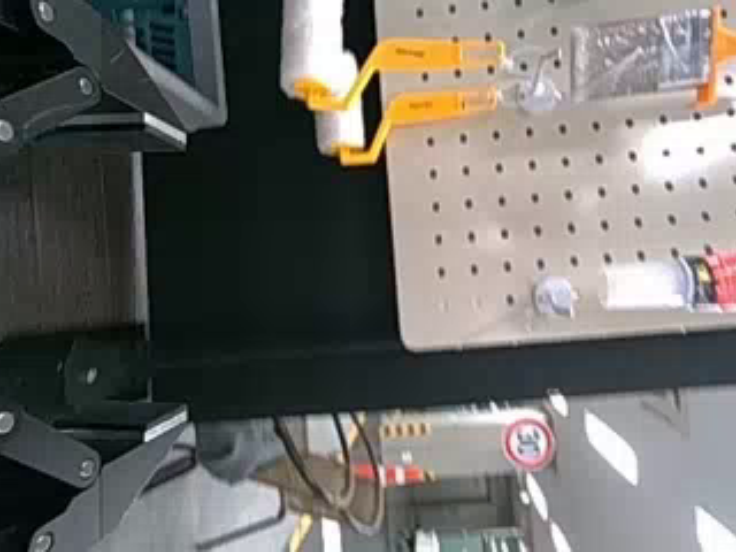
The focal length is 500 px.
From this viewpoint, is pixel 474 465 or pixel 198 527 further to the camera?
pixel 474 465

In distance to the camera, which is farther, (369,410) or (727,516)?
(727,516)

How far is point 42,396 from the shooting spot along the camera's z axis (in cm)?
38.1

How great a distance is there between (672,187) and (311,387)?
14.79 inches

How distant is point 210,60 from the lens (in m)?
0.38

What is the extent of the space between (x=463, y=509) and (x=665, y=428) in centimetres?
222.0

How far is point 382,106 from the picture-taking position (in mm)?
444

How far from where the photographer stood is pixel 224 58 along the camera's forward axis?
0.49 meters

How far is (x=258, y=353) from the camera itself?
0.49 metres

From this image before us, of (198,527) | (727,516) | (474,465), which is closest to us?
(198,527)

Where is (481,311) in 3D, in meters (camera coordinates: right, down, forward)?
(0.101, 0.031, 0.435)

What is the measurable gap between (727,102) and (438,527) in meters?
4.55

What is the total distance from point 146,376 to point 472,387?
318 millimetres

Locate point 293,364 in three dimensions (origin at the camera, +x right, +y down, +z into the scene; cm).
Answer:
(-7.2, 8.6, 49.4)

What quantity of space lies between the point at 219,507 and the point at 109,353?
6.466ft

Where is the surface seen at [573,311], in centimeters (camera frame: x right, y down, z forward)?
(18.0, 3.1, 42.5)

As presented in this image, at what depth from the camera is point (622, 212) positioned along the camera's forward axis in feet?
1.37

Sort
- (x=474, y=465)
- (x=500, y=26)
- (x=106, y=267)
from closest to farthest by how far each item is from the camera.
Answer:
(x=500, y=26), (x=106, y=267), (x=474, y=465)

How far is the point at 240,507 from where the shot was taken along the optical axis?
2.37m

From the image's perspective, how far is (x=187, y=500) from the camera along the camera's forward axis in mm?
1905

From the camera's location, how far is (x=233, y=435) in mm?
1265

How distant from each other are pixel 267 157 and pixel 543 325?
0.30m

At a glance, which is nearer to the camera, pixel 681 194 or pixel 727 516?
pixel 681 194
